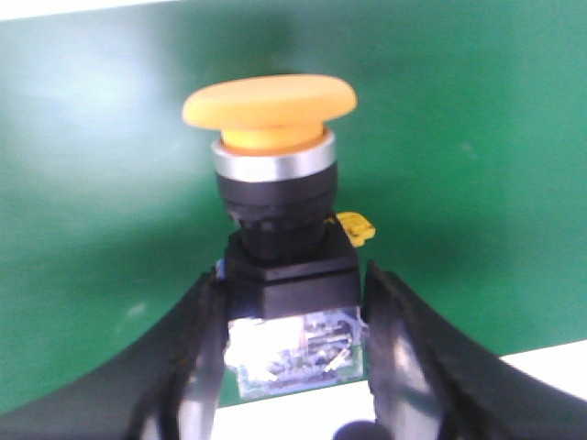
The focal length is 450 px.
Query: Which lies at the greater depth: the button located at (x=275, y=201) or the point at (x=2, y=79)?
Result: That would be the point at (x=2, y=79).
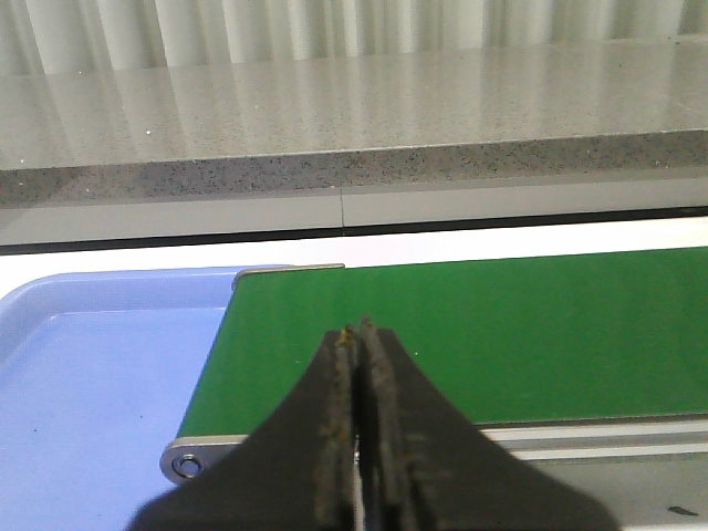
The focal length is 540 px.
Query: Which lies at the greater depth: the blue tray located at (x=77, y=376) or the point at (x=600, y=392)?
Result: That would be the blue tray located at (x=77, y=376).
